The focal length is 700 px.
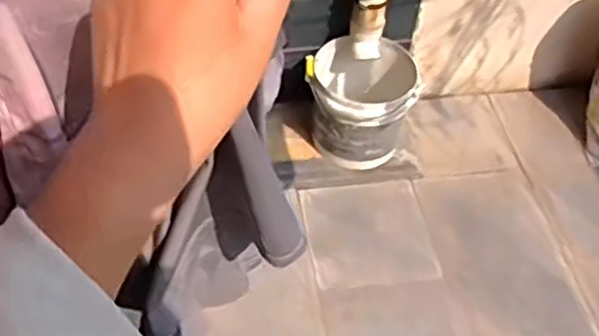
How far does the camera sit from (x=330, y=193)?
1708mm

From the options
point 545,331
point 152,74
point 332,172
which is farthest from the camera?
point 332,172

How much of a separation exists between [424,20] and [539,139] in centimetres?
47.5

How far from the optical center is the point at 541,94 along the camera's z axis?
2008mm

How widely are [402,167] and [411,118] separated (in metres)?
0.23

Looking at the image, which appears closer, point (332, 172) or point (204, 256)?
point (204, 256)

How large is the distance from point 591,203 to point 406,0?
0.68 metres

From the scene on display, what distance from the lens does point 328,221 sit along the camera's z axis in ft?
5.52

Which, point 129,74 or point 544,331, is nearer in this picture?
point 129,74

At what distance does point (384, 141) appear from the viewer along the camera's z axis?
1.72 metres

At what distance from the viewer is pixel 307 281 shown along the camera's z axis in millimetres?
1575

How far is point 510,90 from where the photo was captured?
204.8 cm

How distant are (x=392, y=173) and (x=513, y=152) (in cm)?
37.1

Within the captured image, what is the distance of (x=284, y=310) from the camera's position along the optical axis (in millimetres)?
1505

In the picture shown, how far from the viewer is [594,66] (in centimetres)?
184.9

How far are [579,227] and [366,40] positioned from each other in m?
0.68

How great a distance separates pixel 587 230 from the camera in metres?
1.76

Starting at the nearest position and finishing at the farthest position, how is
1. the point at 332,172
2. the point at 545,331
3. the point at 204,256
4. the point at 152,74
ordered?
1. the point at 152,74
2. the point at 204,256
3. the point at 545,331
4. the point at 332,172

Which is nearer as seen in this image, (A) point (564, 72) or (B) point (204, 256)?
(B) point (204, 256)

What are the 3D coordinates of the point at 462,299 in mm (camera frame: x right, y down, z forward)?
(351, 284, 1587)

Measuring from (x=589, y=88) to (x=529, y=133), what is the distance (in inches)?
7.49

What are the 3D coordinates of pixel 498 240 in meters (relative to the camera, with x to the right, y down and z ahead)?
(0.486, 0.175, 1.791)

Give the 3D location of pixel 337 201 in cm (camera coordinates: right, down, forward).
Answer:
(9.0, 7.9, 171.0)
